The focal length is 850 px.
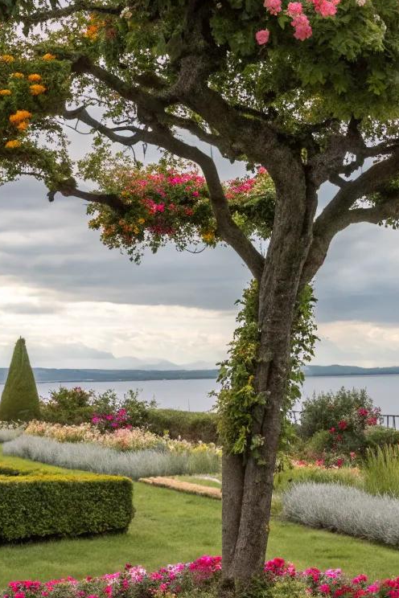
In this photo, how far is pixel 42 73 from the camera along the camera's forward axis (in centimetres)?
612

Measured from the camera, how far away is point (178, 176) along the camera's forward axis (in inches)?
319

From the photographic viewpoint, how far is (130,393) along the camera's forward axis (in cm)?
2459

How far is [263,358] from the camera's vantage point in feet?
21.8

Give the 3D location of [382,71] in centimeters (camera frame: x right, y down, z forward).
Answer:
(110, -137, 510)

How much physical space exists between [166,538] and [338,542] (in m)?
2.33

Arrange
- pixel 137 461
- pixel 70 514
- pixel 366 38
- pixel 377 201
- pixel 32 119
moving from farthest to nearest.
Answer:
1. pixel 137 461
2. pixel 70 514
3. pixel 377 201
4. pixel 32 119
5. pixel 366 38

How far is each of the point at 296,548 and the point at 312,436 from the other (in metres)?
8.28

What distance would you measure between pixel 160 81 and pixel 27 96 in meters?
1.65

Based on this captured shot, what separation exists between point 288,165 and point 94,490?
22.7 feet

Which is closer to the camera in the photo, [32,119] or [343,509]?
[32,119]

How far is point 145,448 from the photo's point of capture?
63.6 feet

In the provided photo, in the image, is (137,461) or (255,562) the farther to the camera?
(137,461)

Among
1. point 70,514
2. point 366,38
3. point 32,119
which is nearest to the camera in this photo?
point 366,38

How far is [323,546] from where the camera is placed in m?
11.0

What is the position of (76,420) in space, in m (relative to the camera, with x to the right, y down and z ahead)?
(-3.48, 3.45, 24.36)

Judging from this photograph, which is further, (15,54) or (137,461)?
(137,461)

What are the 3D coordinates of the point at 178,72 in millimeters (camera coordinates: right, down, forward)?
(-161, -1742, 6593)

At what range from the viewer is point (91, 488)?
11915 mm

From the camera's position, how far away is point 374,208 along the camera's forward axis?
724 centimetres

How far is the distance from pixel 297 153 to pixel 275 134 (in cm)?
36

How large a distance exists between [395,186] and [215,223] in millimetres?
1674

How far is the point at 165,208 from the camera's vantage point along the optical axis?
799cm
